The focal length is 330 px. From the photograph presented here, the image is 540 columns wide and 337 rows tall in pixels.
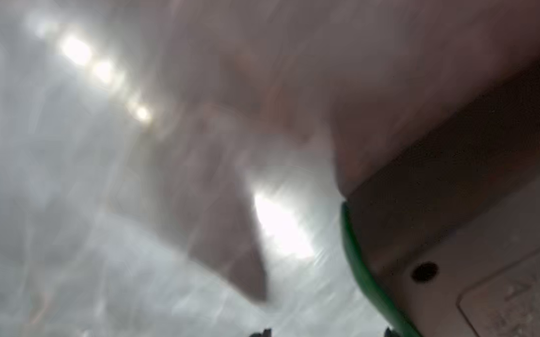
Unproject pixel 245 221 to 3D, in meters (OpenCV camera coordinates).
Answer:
(-0.006, 0.013, 0.088)

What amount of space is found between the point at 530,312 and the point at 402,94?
5.3cm

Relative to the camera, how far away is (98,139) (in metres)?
0.076

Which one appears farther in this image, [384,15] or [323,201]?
[323,201]

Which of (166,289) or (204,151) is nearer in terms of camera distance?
(204,151)

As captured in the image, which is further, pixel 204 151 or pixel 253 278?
pixel 253 278

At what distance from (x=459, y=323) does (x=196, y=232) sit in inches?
2.56

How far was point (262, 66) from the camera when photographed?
0.067 meters

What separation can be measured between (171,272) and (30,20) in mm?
61

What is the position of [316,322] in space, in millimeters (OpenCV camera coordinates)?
(16, 48, 111)

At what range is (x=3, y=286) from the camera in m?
0.096

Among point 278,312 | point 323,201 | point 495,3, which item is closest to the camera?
point 495,3

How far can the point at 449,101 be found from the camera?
0.233 feet

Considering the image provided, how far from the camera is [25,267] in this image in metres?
0.094

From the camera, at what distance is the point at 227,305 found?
0.344ft

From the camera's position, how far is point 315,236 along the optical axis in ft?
0.301

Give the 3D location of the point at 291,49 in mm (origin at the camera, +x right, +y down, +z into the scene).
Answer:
(5, -22, 66)

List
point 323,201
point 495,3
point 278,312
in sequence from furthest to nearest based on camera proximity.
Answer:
point 278,312 > point 323,201 > point 495,3

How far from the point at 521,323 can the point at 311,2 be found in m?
0.079

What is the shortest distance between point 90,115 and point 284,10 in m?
0.043

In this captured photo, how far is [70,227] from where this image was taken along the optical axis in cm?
8.7

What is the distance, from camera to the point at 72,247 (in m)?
0.091
